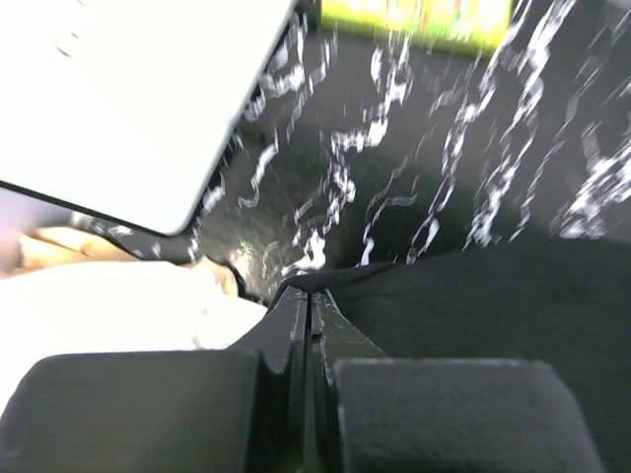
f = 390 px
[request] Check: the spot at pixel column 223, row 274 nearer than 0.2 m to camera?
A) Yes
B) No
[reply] B)
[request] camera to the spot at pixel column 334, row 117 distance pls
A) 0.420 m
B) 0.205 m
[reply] A)
